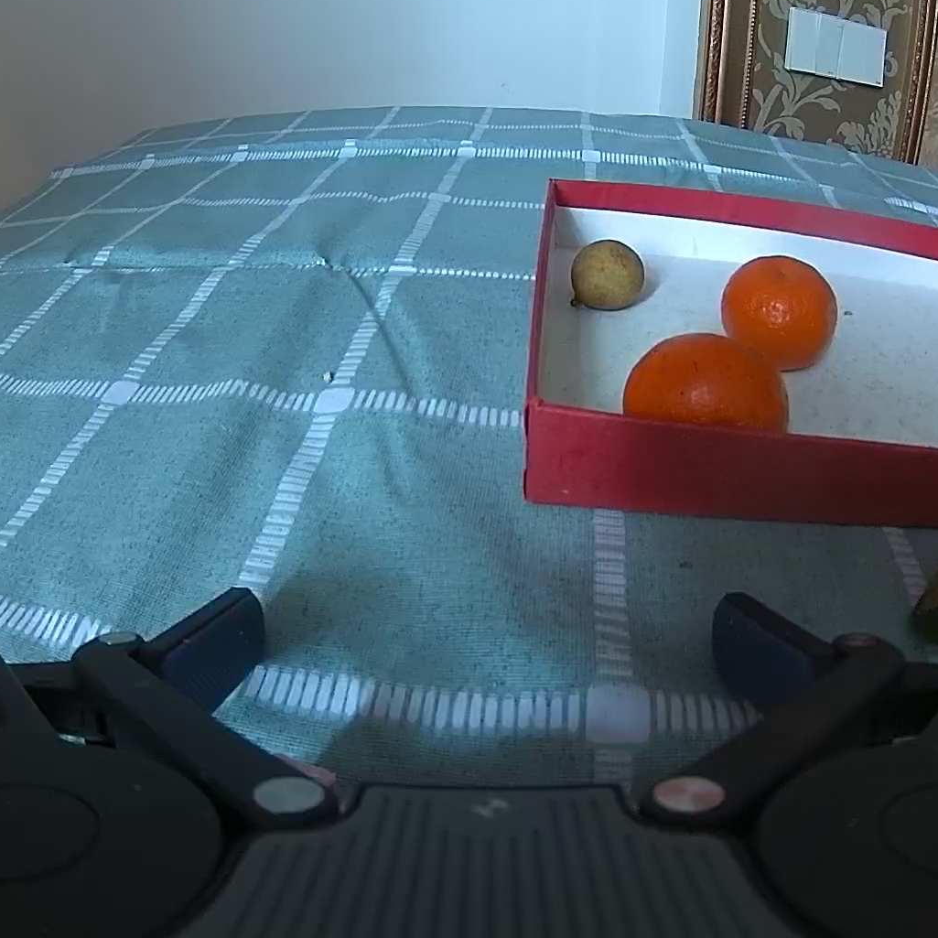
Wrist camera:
Operator: To reach the small tan round fruit at pixel [607, 274], which vertical direction in the picture must the red box at pixel [591, 455] travel? Return JSON.
Robot: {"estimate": "up"}
Operator: Is the small tan round fruit at pixel [607, 274] thinner than 60 mm across? Return JSON.
Robot: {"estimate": true}
Operator: Measured from the camera, is the small tan round fruit at pixel [607, 274] farther or closer than the red box at pixel [591, 455]? Return JSON.
Robot: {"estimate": "farther"}
